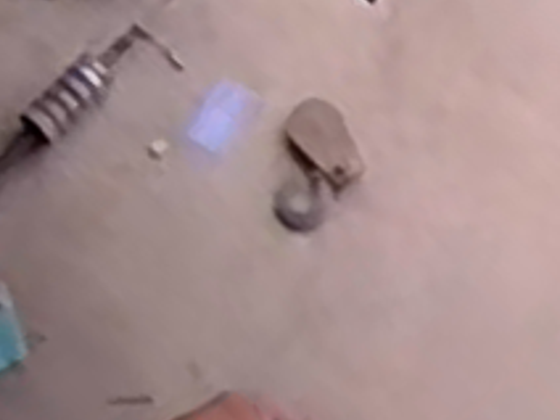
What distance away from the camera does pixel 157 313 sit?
1698 mm

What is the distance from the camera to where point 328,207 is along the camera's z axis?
175.3 centimetres

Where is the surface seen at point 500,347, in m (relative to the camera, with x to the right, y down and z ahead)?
(0.233, 0.145, 1.701)

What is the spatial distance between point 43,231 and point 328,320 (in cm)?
31.8

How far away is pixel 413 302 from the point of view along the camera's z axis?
5.626 feet

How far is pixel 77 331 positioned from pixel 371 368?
12.16 inches

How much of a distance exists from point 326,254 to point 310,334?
9.2 centimetres

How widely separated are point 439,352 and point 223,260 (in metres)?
0.249

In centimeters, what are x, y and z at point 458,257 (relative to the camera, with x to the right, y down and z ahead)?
(19.3, 5.1, 173.8)

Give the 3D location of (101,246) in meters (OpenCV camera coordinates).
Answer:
(-0.190, 0.039, 1.710)

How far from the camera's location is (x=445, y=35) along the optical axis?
73.26 inches

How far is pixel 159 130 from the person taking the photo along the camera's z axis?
176.6cm

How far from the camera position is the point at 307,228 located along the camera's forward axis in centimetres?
174.1

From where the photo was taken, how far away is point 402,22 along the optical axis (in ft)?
6.051

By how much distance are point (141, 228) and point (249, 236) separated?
0.117 m

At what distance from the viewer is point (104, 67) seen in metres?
1.761

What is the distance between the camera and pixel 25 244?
5.580 feet
